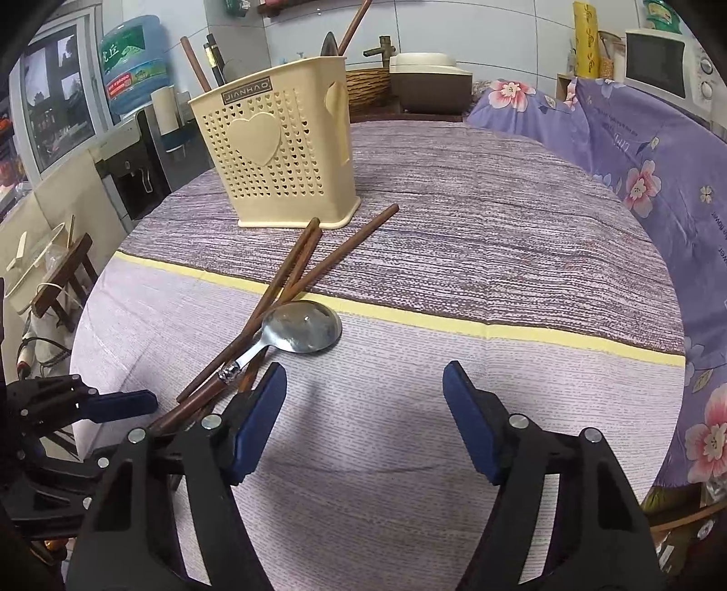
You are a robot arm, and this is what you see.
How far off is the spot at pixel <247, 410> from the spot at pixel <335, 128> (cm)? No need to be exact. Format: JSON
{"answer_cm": 21}
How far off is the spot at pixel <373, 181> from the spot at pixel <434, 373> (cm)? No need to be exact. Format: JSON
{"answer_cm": 25}
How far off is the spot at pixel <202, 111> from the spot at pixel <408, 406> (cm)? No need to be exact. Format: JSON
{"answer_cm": 29}
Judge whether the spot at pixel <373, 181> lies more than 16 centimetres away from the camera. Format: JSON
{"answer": true}
